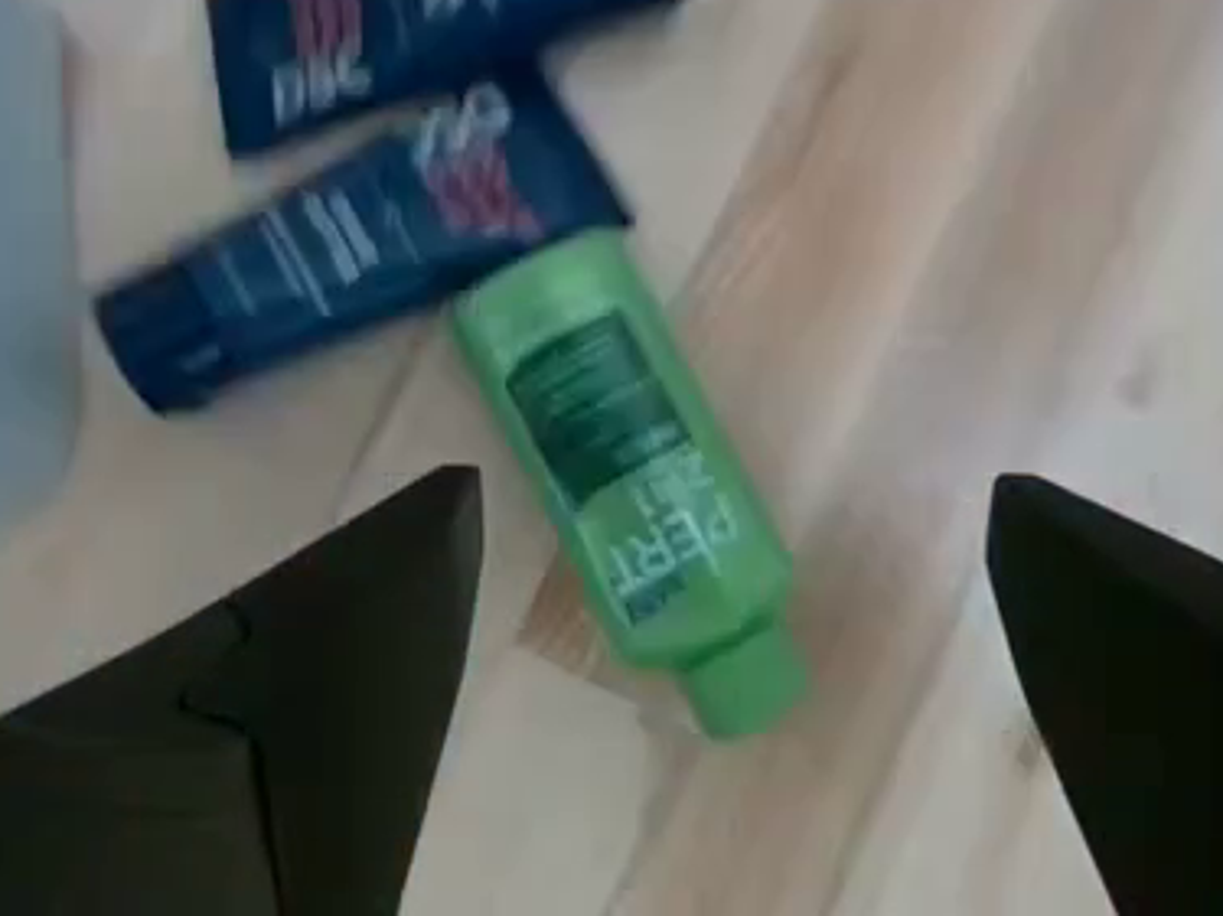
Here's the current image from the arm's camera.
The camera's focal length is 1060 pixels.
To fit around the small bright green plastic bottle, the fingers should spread 3.5 centimeters.
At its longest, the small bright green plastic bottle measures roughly 9.7 centimeters.
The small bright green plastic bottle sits 19.2 centimeters from the camera.
